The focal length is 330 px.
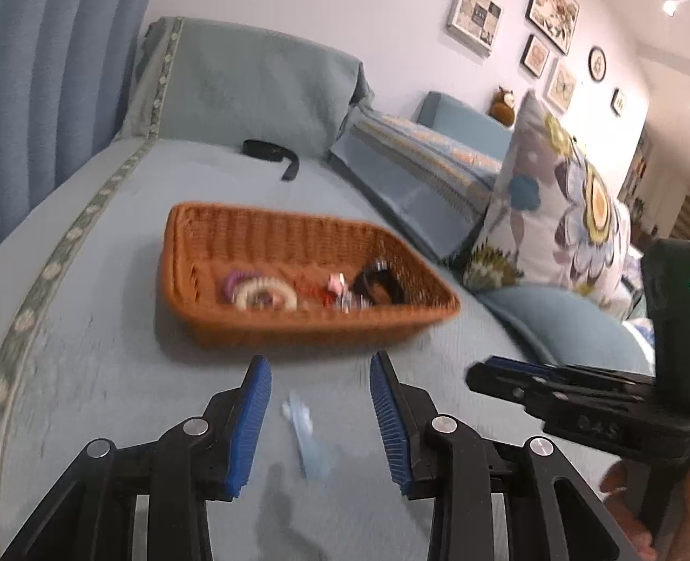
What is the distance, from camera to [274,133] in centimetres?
103.5

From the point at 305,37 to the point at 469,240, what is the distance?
3.427 feet

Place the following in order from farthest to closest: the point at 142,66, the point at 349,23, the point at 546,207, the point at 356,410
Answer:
1. the point at 349,23
2. the point at 142,66
3. the point at 546,207
4. the point at 356,410

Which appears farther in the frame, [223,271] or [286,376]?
[223,271]

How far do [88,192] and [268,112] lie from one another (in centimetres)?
73.0

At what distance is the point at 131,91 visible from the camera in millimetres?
814

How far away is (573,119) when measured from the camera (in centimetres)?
171.0

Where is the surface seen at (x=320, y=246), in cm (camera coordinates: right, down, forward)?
(-3.0, -4.3, 41.8)

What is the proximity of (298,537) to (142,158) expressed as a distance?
820 millimetres

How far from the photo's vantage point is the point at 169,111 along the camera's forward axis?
33.92 inches

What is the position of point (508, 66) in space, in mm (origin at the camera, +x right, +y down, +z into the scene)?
(917, -1153, 1375)

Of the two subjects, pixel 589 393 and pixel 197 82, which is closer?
pixel 589 393

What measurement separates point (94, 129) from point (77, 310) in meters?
0.76

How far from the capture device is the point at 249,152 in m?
0.94

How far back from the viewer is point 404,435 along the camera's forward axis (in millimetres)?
78

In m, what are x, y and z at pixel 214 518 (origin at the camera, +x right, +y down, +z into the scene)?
(-0.075, 0.142, 0.149)

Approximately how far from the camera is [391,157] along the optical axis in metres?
0.87

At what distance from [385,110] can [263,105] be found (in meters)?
0.60

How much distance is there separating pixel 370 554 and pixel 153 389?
7.53 inches

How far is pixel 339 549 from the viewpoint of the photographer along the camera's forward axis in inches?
6.16

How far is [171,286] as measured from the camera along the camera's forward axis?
0.21 meters

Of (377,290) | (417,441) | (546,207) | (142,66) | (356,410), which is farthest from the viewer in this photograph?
(142,66)
